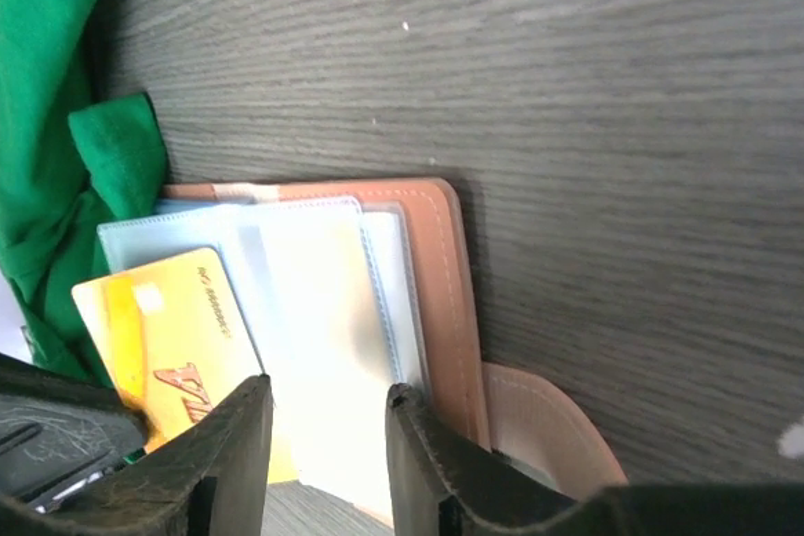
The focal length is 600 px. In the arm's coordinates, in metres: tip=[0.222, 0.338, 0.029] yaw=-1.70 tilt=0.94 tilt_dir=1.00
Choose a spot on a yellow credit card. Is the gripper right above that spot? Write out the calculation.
Yellow credit card: at (162, 314)
Going straight down, the gripper lands at: (367, 375)
Offset right in the image ≈ -0.072 m
Offset up in the image ≈ -0.004 m
Image right, in the arm's axes = (cos(yaw), sin(yaw)) = (cos(-1.70), sin(-1.70)) = (-0.129, -0.992)
Image up, in the arm's axes = (-sin(yaw), cos(yaw)) = (0.992, -0.129)
Move = offset right × image right + offset up × image up = -0.072 × (-0.129, -0.992) + (-0.004) × (0.992, -0.129) = (0.005, 0.072) m
New position = tip + move = (0.222, 0.338) + (0.005, 0.072) = (0.227, 0.410) m
Length of the move = √(0.005² + 0.072²) = 0.072 m
Lined up (within 0.02 m)? 0.072 ≥ 0.02, so no
